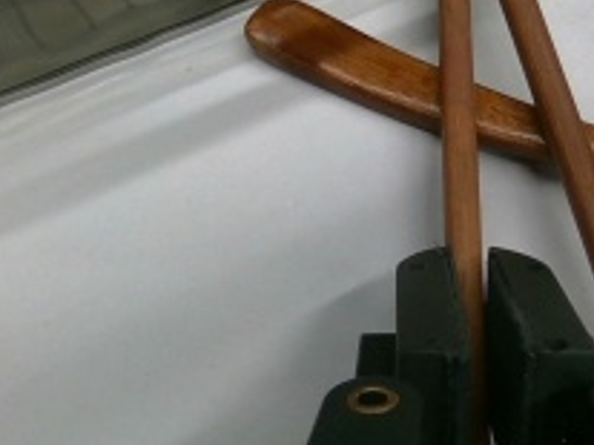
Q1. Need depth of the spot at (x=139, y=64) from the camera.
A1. 15.1 centimetres

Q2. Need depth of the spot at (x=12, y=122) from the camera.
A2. 14.6 centimetres

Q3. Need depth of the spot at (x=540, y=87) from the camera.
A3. 11.1 centimetres

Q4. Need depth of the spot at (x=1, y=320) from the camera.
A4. 12.2 centimetres

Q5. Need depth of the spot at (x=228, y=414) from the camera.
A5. 10.9 centimetres

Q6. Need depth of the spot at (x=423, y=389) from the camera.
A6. 7.3 centimetres

